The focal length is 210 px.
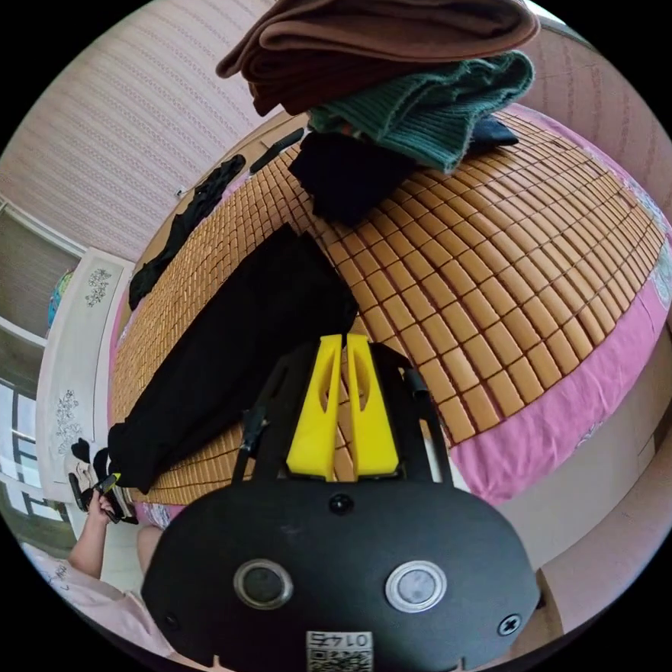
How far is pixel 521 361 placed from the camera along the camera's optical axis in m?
0.144

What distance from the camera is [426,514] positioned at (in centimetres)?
3.8

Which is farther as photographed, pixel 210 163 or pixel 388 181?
pixel 210 163

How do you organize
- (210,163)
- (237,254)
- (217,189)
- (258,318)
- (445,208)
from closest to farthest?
(445,208) → (258,318) → (237,254) → (217,189) → (210,163)

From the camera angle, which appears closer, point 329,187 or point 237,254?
point 329,187

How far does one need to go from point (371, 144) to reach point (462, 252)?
173 millimetres

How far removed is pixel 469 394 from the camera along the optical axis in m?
0.160

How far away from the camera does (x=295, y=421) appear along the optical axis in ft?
0.232

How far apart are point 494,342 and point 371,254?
0.555 ft

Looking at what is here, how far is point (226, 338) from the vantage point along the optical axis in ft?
1.053

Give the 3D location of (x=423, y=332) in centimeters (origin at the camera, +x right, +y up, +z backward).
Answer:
(8.4, 0.3, -19.5)

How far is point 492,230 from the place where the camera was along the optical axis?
182 mm

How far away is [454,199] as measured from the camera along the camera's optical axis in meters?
0.214

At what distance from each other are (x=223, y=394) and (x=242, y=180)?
0.717 meters

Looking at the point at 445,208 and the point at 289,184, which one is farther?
the point at 289,184

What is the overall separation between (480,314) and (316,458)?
0.190 m

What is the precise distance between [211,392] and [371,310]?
0.271 meters

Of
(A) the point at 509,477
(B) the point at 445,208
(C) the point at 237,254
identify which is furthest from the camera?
(C) the point at 237,254

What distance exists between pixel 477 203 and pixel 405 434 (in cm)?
28.2

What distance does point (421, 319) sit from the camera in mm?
199

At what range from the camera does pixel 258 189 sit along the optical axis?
0.477 metres

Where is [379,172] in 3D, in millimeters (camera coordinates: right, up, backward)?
(53, 205, -217)

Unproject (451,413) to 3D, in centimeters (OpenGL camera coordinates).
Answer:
(10.1, -6.8, -16.3)
